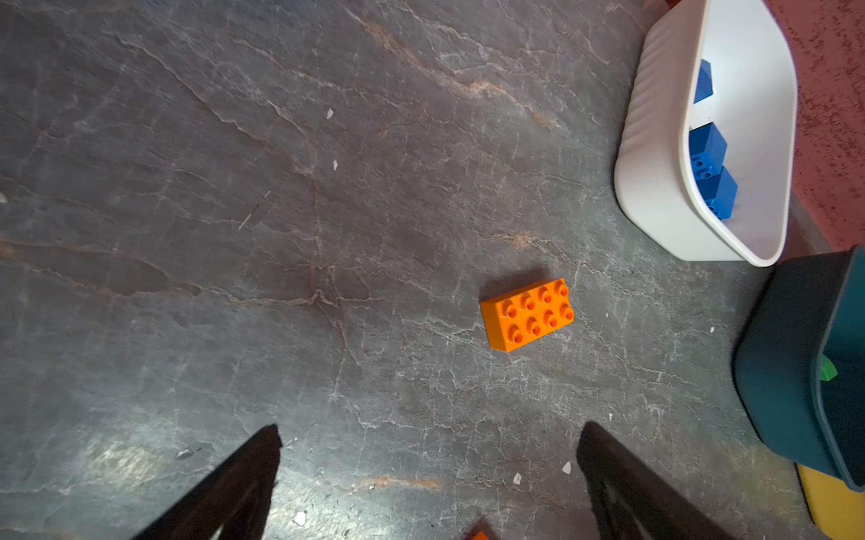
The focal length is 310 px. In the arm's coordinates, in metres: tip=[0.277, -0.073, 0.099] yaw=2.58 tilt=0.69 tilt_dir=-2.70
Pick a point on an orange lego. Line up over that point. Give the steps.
Orange lego: at (527, 313)
Going straight down, the gripper lands at: (361, 377)
Error right in the image ≈ 0.108 m
Error up in the image ≈ 0.034 m
Image right, in the arm's axes = (cos(yaw), sin(yaw)) = (cos(2.58), sin(2.58)) = (-0.846, 0.533)
Image up, in the arm's axes = (-sin(yaw), cos(yaw)) = (-0.533, -0.846)
Move = error right × image right + error up × image up = 0.108 × (-0.846, 0.533) + 0.034 × (-0.533, -0.846) = (-0.109, 0.029) m
Goal = tip + move = (0.277, -0.073) + (-0.109, 0.029) = (0.168, -0.044) m
Distance to move = √((-0.109)² + 0.029²) = 0.113 m
Lined up before moving (within 0.02 m)? 0.113 ≥ 0.02, so no
